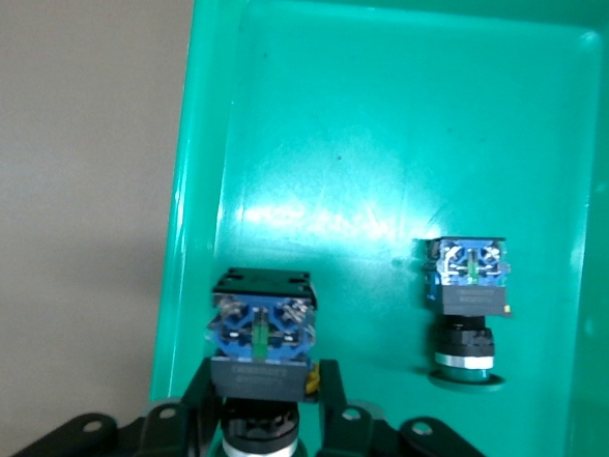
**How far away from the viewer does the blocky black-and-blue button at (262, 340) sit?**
roughly 13.5 cm

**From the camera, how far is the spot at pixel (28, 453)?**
roughly 9.7 cm

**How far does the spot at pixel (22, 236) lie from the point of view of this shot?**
roughly 23.2 cm

